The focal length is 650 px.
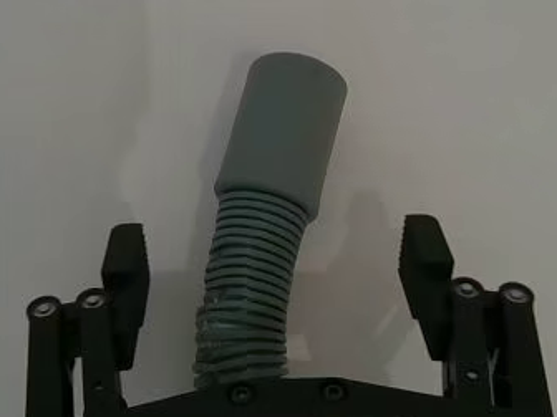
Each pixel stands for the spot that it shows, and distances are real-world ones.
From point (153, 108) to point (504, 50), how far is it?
0.125 m

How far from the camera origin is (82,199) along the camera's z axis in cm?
19.7

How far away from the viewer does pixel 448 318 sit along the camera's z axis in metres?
0.156

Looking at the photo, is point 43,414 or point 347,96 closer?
point 43,414

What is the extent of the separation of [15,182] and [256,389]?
0.112 metres

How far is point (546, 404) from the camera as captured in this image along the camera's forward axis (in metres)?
0.132

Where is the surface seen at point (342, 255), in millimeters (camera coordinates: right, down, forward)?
(20, 15, 205)

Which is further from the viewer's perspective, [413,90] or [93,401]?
[413,90]

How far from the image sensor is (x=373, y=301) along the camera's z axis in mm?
203

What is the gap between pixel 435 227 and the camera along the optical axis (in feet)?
0.567

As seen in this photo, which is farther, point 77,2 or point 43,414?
point 77,2

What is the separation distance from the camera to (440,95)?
0.222m

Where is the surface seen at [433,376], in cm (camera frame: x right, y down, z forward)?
(4.6, 5.0, 20.0)

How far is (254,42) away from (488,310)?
11.6 centimetres

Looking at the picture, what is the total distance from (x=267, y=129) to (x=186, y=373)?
74 millimetres

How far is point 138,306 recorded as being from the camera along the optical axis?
0.161 metres

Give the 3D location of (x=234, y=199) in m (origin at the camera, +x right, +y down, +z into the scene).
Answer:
(-0.012, -0.002, 0.169)

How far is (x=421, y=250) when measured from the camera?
166 mm

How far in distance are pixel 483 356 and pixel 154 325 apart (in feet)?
0.307

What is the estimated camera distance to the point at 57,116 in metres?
0.201

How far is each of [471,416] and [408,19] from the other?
5.94 inches
